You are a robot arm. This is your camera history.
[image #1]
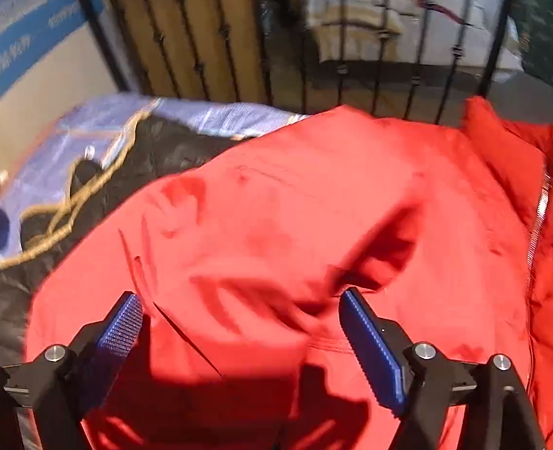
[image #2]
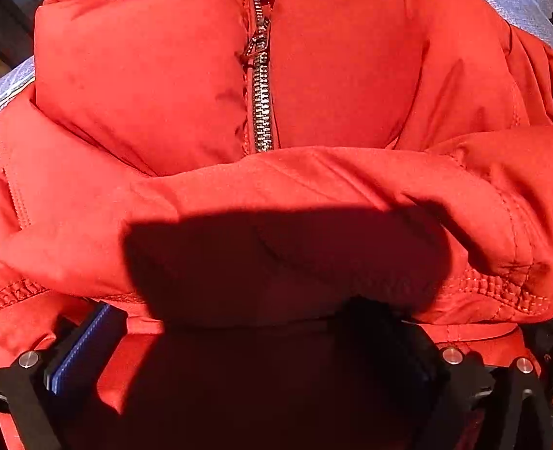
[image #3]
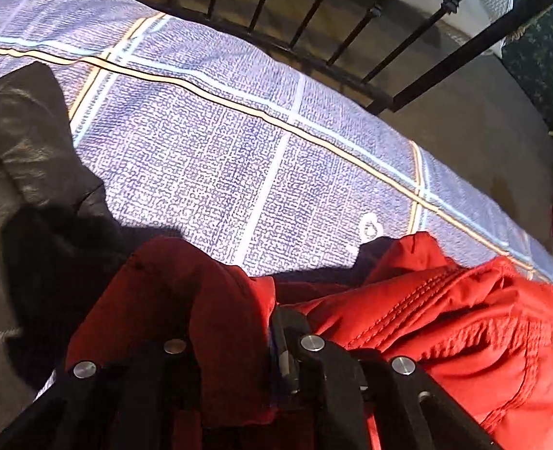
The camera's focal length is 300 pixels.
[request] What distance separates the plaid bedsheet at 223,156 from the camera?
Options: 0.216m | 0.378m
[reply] 0.216m
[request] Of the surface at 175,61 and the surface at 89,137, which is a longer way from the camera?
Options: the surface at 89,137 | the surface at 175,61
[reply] the surface at 175,61
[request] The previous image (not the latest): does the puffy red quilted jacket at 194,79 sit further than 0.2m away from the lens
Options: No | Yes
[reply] No
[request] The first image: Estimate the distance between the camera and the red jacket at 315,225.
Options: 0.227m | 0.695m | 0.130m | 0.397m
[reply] 0.130m
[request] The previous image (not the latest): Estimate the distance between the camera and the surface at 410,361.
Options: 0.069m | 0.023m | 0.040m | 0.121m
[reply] 0.069m
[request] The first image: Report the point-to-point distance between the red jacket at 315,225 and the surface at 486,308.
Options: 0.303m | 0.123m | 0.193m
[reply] 0.193m
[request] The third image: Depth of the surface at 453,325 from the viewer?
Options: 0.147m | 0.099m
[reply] 0.147m
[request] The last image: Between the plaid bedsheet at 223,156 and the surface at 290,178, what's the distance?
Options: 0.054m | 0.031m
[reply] 0.054m
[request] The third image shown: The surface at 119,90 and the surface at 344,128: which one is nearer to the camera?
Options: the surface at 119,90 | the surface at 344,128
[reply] the surface at 119,90
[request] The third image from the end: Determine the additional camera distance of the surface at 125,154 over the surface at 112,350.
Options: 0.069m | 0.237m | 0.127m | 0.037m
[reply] 0.237m
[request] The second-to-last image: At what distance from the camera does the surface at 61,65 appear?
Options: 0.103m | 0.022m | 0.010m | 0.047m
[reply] 0.103m
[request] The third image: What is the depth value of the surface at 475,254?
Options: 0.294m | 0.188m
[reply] 0.294m
